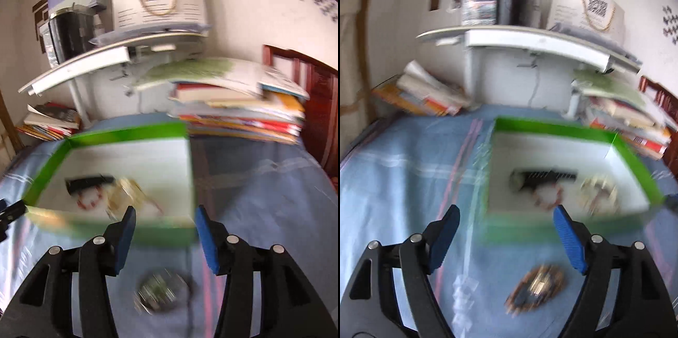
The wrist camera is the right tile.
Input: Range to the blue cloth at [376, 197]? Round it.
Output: I'd estimate 0.20 meters.
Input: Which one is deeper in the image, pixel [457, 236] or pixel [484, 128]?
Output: The farther one is pixel [484, 128].
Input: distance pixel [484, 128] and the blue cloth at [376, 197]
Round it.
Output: Roughly 0.28 meters in a straight line.
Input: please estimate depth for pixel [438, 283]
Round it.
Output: Maybe 0.14 meters.
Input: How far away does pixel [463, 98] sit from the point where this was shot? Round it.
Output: Depth: 0.43 meters.
